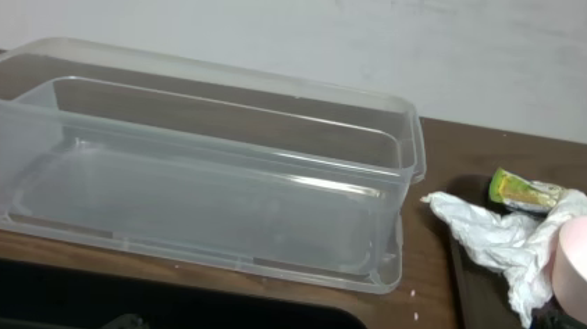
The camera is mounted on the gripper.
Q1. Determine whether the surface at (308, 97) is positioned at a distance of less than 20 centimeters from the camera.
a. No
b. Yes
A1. a

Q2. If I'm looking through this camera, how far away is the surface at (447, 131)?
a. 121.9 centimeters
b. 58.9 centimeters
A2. b

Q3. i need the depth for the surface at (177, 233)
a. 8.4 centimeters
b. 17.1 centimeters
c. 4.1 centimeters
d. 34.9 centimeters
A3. d

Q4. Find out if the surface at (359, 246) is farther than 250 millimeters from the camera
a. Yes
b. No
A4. a

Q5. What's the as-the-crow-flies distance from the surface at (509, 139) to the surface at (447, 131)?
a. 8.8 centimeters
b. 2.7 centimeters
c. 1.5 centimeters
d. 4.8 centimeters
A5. a

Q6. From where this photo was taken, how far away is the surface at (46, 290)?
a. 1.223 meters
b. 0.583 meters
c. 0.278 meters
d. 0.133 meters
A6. c

